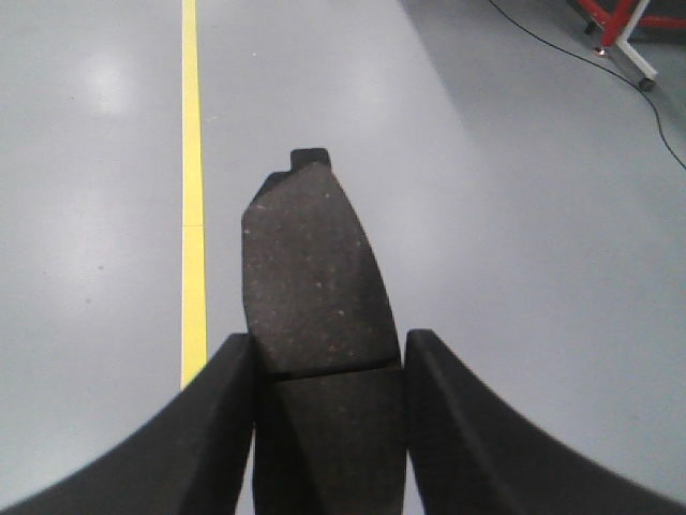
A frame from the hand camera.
> Using depth, how far is pixel column 404, row 230 from pixel column 177, row 328? Roughly is fine.
0.7 m.
> Say the depth of pixel column 177, row 328. Roughly is fine.
1.2 m.
> How far away from the viewer does pixel column 205, row 293 sit? Roughly is fine.
1.3 m.
> Camera distance of pixel column 404, row 230? Roughly is fine.
1.5 m.
> Pixel column 551, row 349 to pixel column 205, row 293, how far? Roughly is fine.
0.9 m.
> How much distance separates the camera from pixel column 24, row 133? Roughly is fine.
1.6 m.
> distance camera pixel column 34, row 91
Roughly is fine.
1.7 m.
